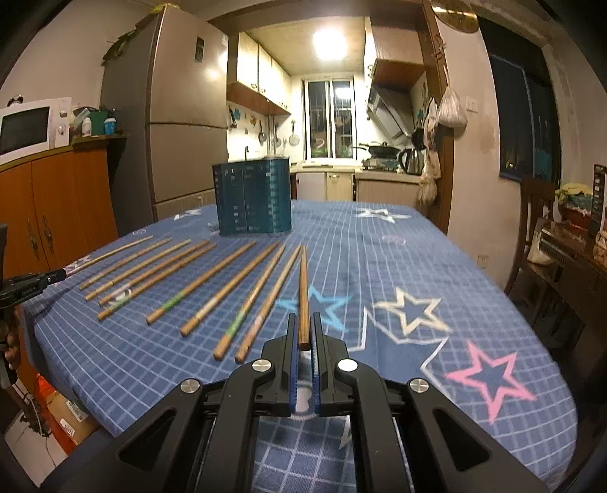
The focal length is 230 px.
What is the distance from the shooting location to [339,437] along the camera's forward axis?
93 mm

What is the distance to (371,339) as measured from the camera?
0.537ft

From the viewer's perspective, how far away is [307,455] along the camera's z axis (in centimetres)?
8.4

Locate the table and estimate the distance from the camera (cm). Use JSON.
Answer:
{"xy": [417, 265], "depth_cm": 27.8}

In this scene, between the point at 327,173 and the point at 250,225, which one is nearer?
the point at 250,225

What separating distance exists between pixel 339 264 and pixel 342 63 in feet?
11.044

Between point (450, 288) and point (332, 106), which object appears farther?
point (332, 106)

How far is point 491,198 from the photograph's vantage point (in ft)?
3.476

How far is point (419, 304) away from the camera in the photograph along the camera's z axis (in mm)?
200

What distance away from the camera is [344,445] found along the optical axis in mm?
88

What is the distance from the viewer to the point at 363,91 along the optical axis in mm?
2720

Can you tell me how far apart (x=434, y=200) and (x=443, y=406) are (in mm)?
1470

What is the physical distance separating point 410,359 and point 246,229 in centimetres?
35.9

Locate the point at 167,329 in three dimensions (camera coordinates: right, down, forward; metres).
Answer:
(-0.120, 0.063, 0.176)

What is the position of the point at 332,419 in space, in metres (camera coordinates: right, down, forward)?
(0.016, 0.087, 0.103)

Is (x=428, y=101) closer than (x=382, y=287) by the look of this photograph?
No

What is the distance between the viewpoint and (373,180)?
1.468 m

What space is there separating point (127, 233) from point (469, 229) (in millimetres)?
1947
